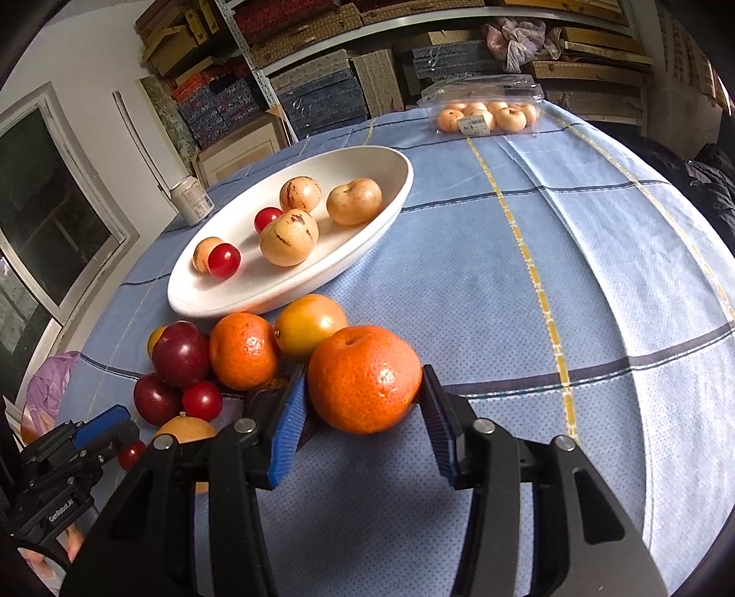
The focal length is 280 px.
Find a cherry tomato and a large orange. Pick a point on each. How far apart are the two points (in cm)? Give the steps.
Cherry tomato: pixel (223, 262), depth ≈ 22.8 cm
Large orange: pixel (363, 378), depth ≈ 10.0 cm
Offset across the image ≈ 14.0 cm
Depth offset = 22.8 − 10.0 = 12.8 cm
Total distance = √(offset across the image² + depth offset²) = √(14.0² + 12.8²) = 19.0 cm
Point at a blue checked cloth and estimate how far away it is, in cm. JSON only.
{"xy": [560, 287], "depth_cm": 13.3}
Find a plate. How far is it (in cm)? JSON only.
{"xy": [189, 289], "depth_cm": 23.4}
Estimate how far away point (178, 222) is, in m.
0.520
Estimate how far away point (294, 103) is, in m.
1.096
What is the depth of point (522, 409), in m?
0.103
